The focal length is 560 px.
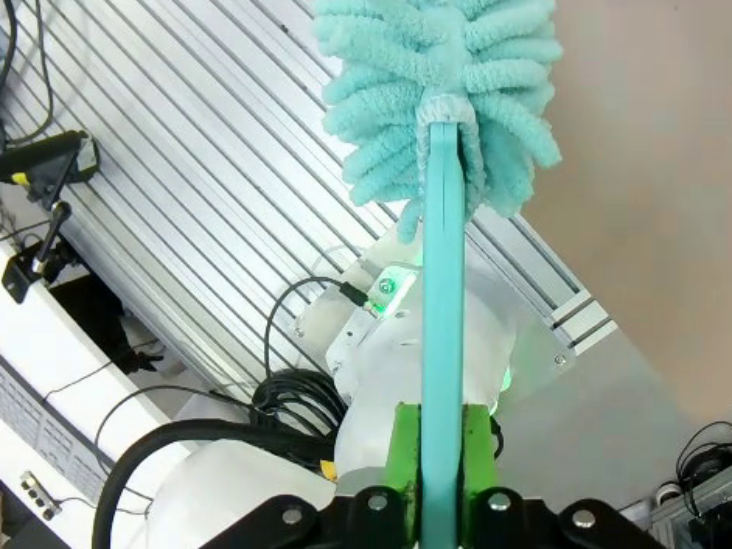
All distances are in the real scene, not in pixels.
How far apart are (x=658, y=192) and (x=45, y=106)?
0.714 m

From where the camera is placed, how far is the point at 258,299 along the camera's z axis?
65.5 centimetres

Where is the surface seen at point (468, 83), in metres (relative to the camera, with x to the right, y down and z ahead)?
(0.023, -0.043, 0.120)

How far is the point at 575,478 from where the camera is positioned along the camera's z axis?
1.526m

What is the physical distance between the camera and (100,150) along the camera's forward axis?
2.103 feet

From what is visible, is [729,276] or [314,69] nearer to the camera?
[729,276]

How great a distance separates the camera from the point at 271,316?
622mm

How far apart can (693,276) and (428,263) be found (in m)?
0.327

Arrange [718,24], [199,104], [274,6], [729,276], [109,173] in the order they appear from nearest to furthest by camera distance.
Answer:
1. [718,24]
2. [729,276]
3. [274,6]
4. [199,104]
5. [109,173]

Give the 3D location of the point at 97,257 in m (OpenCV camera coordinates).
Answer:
(-0.369, -0.023, 0.710)

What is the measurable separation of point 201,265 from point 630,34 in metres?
0.527

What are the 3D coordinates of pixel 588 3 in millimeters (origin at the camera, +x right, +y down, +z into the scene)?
(141, -175, 312)

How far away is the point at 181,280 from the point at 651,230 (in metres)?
0.540

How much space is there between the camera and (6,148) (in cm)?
68.0

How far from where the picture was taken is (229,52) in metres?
0.544

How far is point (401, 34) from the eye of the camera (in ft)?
0.395

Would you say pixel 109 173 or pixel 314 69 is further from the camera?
pixel 109 173

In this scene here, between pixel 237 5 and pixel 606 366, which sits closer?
pixel 237 5

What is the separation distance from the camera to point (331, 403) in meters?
0.663

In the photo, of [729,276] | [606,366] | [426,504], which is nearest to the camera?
[426,504]

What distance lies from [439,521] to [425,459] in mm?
14

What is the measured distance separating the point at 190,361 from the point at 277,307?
194 millimetres

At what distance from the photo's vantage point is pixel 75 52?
0.596m
